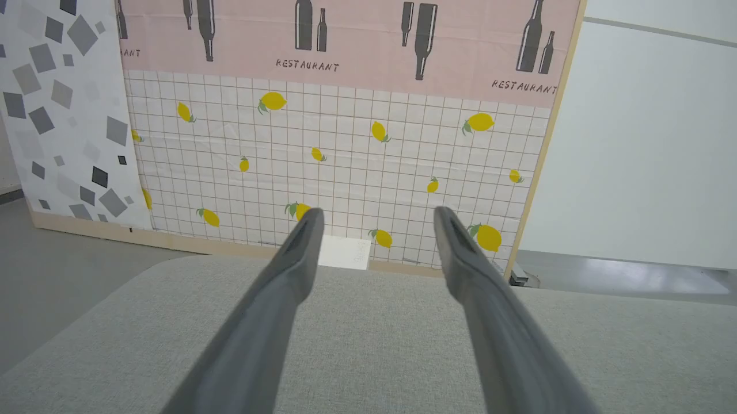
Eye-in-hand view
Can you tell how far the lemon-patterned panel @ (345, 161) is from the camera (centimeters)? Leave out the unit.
87.2
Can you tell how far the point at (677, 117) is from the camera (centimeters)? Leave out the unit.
88.4
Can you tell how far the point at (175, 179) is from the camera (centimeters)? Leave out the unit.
94.9
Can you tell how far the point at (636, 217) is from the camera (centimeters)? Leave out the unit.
101.0
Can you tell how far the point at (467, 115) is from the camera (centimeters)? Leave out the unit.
79.7
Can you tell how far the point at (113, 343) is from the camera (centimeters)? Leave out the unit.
27.7
